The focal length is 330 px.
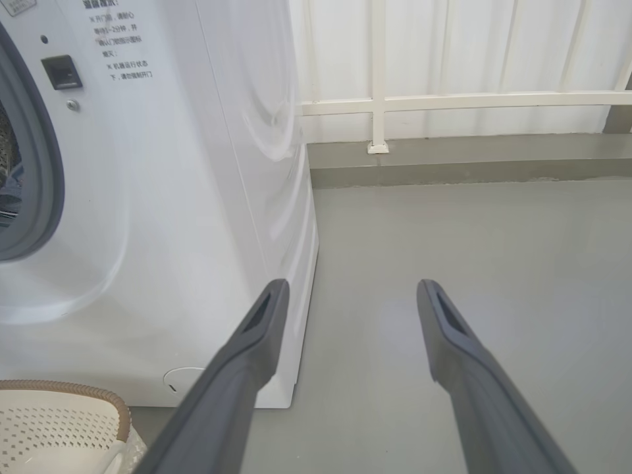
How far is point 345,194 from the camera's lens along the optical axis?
93.5cm

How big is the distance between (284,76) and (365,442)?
0.503 m

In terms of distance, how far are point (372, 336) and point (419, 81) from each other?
2.432ft

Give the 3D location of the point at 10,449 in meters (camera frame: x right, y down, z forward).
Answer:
(-0.410, 0.286, 0.436)

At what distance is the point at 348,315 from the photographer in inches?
23.01

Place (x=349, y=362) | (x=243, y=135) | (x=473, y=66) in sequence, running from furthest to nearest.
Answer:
(x=473, y=66) → (x=349, y=362) → (x=243, y=135)

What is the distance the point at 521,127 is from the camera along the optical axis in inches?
39.18

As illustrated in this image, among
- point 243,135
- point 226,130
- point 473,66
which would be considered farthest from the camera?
point 473,66

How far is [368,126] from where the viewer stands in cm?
101.2

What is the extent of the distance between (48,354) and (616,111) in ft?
4.953

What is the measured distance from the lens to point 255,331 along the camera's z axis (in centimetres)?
8.1

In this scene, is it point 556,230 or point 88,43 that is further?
point 556,230

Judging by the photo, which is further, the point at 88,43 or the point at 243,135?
the point at 243,135

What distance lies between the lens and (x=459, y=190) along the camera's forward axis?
88.4cm

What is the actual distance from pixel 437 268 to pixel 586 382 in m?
0.302

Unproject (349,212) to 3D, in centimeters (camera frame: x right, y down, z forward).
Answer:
(9.0, -6.4, 85.8)

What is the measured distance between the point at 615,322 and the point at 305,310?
528 millimetres

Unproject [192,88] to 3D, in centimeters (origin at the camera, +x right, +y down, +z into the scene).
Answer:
(-7.9, -9.5, 21.1)

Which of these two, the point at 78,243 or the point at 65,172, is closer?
the point at 65,172

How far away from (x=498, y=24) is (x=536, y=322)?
2.554 ft

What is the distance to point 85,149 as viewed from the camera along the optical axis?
25.4 cm

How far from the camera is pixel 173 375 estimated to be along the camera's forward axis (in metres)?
0.409

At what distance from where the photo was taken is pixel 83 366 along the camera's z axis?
1.358 feet
